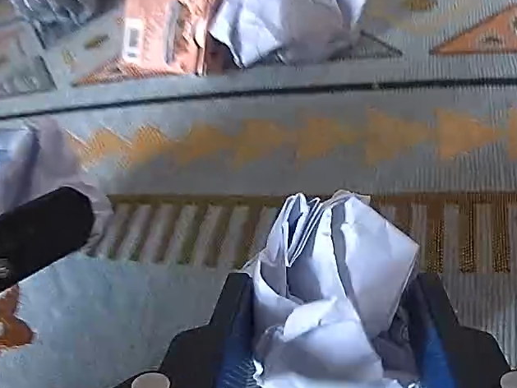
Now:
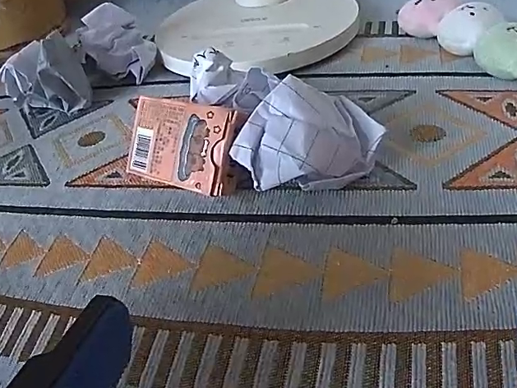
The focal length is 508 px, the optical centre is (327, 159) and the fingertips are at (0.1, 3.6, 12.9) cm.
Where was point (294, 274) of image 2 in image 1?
[271, 143]
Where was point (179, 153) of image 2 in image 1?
[165, 38]
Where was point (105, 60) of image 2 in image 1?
out of view
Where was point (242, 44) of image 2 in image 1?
out of view
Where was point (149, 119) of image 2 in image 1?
[136, 10]
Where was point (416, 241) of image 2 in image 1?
[397, 106]
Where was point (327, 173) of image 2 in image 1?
[306, 43]
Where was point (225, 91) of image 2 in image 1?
out of view
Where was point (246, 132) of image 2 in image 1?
[225, 10]
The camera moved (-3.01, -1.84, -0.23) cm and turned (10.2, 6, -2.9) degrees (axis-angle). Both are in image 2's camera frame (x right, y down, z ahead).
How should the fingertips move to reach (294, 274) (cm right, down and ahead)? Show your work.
Match in image 1: (271, 143)
Lens distortion: small
With the camera's turn undone = (271, 143) rotated by (-10.2, -6, 2.9) degrees = (214, 230)
Shift in x = 214 - 294 = -80 px
Pixels from centre = 214 - 327 = -113 px
Depth = (focal length * move right - pixels from centre * move ahead) / shift = (508 * (-3.01) - (-113) * (-0.23)) / (-80) = (-1529.08 - 25.99) / (-80) = -1555.07 / (-80) = 19.4 cm
Right of the camera = (x - centre x) * depth / focal length = (294 - 327) * 19.4 / 508 = -1.3 cm
Down from the camera = (y - centre y) * depth / focal length = (274 - 159) * 19.4 / 508 = 4.4 cm
From the fingertips = (right, down, depth) - fingertips = (-1.3, 4.4, 19.4) - (0.1, 3.6, 12.9) = (-1.4, 0.8, 6.5) cm
Between the fingers? no
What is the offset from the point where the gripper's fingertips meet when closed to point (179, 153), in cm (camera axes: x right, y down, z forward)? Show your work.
Match in image 1: (165, 38)
Lens distortion: too large to triangulate
Depth by eye: about 22.5 cm
Right of the camera: about -6.8 cm
Down from the camera: about -0.3 cm
From the fingertips = (right, down, depth) - fingertips = (-6.8, -0.3, 22.5) - (0.1, 3.6, 12.9) = (-6.9, -3.9, 9.6) cm
Between the fingers? no
